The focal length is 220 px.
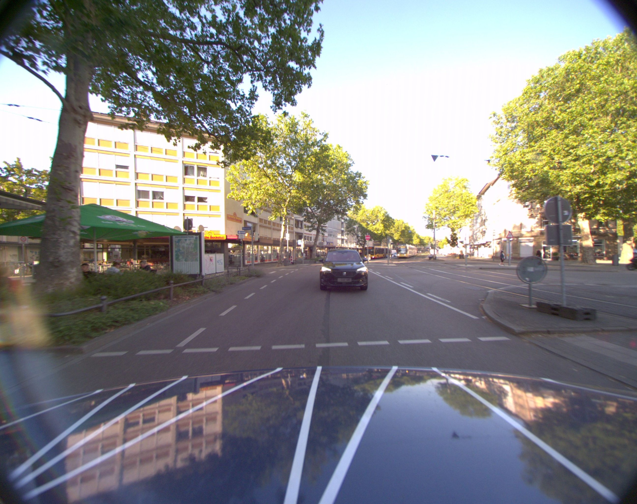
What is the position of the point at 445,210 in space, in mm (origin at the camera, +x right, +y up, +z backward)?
(27865, 9708, -49454)

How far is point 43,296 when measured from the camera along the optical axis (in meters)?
5.00

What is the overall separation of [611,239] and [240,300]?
51.4 m

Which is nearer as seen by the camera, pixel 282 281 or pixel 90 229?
pixel 90 229

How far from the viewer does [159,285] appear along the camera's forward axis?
726 centimetres

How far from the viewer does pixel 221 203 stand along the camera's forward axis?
25.3 meters

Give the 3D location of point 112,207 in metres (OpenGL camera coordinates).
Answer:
(-20.02, 4.54, -21.64)

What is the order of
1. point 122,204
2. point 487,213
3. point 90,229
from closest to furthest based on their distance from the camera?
point 90,229
point 122,204
point 487,213

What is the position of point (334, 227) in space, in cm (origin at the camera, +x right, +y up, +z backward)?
(464, 834, -6887)

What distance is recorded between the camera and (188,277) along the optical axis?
8060 mm

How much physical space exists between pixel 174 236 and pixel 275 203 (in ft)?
56.4

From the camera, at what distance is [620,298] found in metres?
7.66

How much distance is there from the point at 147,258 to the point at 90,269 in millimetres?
23176

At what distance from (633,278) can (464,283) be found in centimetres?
966

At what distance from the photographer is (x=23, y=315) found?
4.01m

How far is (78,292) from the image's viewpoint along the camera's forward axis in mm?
5213

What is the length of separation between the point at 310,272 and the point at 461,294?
1109 cm

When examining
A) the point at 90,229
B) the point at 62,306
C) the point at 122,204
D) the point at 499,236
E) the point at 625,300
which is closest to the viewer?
the point at 62,306

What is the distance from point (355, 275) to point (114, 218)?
881 centimetres

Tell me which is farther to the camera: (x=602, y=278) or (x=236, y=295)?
(x=602, y=278)

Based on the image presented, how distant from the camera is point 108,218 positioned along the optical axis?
7569 millimetres

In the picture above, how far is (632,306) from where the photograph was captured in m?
6.50

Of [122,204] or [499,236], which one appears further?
[499,236]
